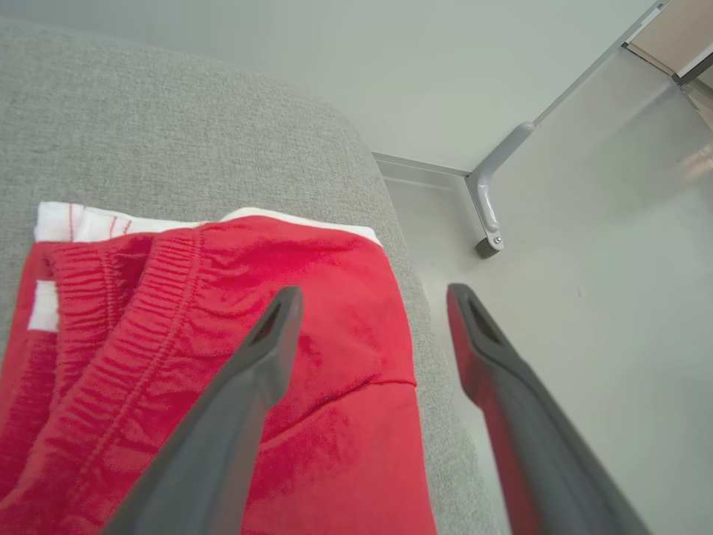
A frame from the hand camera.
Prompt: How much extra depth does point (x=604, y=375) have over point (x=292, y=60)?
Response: The depth of point (x=604, y=375) exceeds that of point (x=292, y=60) by 36.8 cm.

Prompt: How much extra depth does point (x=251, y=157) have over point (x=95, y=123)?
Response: The depth of point (x=251, y=157) exceeds that of point (x=95, y=123) by 4.5 cm.

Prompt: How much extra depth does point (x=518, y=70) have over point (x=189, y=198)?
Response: The depth of point (x=518, y=70) exceeds that of point (x=189, y=198) by 38.9 cm.

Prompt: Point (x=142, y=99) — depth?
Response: The camera is separated from point (x=142, y=99) by 20.8 cm.

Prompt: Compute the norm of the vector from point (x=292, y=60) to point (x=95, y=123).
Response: The 3D distance between point (x=292, y=60) and point (x=95, y=123) comes to 38.3 cm.

